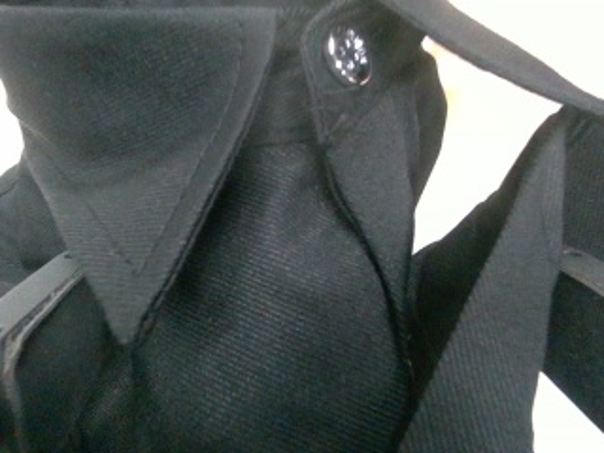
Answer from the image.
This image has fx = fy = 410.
farther from lens, the dark button seen at (x=350, y=51) or the spot at pixel (x=489, y=123) = the spot at pixel (x=489, y=123)
range to the spot at pixel (x=304, y=367) = 62 millimetres
the spot at pixel (x=161, y=361) depth = 61 millimetres
lens-to-spot at pixel (x=204, y=251) distance = 67 millimetres
spatial distance the dark button seen at (x=350, y=51) to the spot at pixel (x=338, y=144) = 16 millimetres
